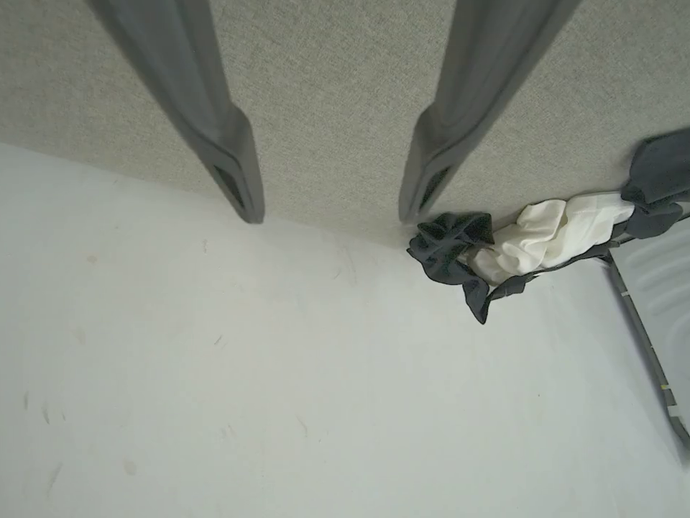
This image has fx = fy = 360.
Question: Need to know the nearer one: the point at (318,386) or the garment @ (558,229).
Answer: the garment @ (558,229)

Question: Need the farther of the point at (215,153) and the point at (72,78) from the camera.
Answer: the point at (72,78)

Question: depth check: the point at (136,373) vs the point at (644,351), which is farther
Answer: the point at (644,351)

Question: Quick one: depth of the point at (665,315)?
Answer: ~52.5 in

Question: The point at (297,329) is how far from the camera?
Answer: ~20.0 in

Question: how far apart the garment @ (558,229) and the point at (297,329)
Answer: ~14.0 in

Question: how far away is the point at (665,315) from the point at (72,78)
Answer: ~71.2 in

